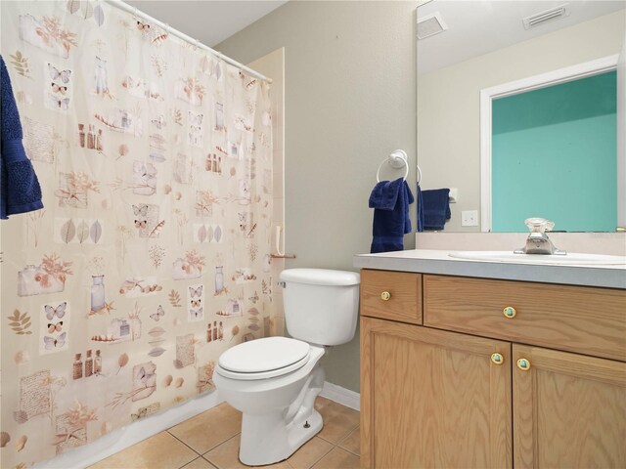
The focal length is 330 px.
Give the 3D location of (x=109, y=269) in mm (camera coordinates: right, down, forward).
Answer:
(-870, 148, 1389)

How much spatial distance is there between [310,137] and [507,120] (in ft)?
3.37

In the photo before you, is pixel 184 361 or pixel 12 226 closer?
pixel 12 226

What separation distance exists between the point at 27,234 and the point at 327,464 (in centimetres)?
147

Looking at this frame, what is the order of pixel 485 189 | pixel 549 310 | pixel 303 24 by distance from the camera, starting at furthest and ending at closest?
pixel 303 24
pixel 485 189
pixel 549 310

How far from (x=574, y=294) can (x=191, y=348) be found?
63.6 inches

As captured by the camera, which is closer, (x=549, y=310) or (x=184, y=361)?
(x=549, y=310)

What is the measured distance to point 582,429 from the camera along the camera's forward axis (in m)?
0.77

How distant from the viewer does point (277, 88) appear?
2105 mm

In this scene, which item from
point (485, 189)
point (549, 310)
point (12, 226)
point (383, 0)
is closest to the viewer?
point (549, 310)

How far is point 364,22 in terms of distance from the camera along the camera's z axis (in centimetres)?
172

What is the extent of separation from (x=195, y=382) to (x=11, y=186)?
1.21 m

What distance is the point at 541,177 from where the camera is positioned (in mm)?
1280

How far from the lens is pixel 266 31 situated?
218 cm

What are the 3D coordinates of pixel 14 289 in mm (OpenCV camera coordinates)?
(-1052, 195, 1146)

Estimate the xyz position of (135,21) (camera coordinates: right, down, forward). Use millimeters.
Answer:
(-805, -965, 1477)

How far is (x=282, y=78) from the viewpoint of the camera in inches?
81.7

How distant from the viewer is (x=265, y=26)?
7.15 feet

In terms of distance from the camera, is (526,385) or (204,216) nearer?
(526,385)

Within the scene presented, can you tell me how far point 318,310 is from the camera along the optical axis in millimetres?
1585

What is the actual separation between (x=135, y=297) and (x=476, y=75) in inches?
71.1

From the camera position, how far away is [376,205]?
1.46 m

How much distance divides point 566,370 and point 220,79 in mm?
1957
